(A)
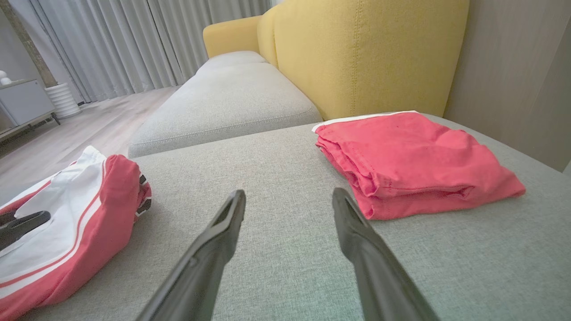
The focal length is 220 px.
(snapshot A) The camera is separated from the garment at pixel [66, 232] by 18.9 centimeters.
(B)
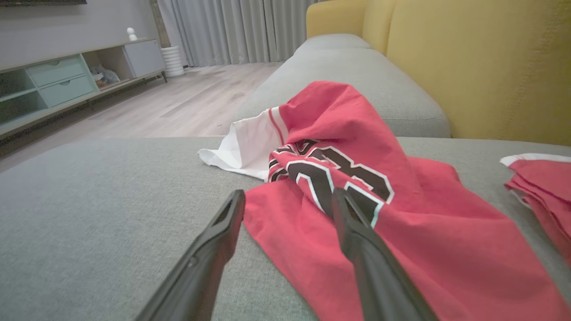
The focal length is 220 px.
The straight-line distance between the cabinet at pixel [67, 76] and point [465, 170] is 248.2 centimeters.
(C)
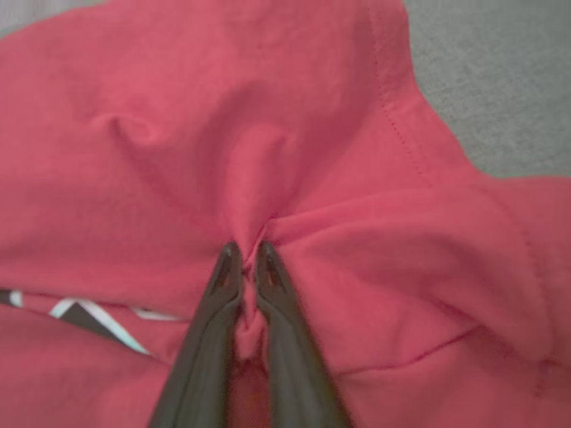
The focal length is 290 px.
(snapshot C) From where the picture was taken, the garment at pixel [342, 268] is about 9.6 centimeters away.
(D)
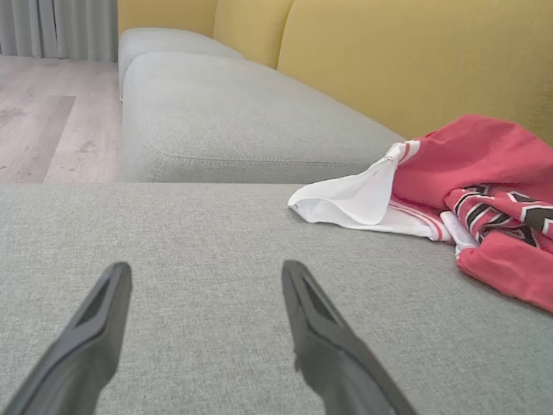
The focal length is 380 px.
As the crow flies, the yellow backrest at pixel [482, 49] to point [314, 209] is 61.2 centimeters.
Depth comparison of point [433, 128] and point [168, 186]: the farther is point [433, 128].
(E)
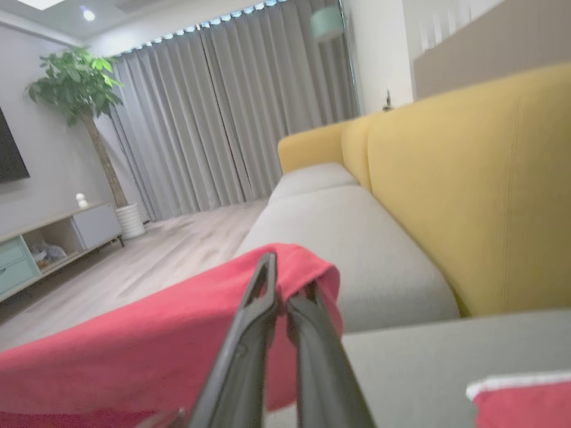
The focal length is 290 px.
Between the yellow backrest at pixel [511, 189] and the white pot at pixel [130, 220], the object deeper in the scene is the white pot.
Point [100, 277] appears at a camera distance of 214.0 centimeters.
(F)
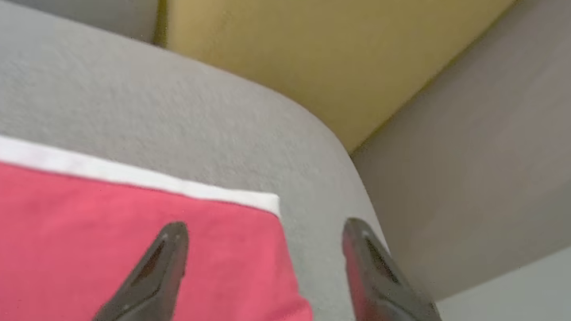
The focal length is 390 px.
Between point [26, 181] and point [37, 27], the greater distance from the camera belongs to point [37, 27].
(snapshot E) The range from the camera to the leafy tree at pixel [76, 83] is 264.9 centimeters.
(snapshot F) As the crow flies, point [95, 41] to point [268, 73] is 19.3 centimeters.
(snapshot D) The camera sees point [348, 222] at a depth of 34.0 centimeters.
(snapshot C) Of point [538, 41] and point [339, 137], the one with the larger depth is point [538, 41].
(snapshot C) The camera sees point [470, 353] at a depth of 9.6 centimeters.
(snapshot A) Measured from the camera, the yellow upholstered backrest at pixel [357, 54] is 49.2 centimeters away.
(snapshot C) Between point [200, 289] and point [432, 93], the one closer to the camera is point [200, 289].
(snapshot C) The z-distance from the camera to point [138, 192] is 9.0 centimeters.
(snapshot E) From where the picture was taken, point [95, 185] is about 315.6 centimeters away.
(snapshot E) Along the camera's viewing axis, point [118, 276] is 207.1 centimeters out.
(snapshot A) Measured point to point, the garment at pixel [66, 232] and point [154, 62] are 364.7 centimeters apart.
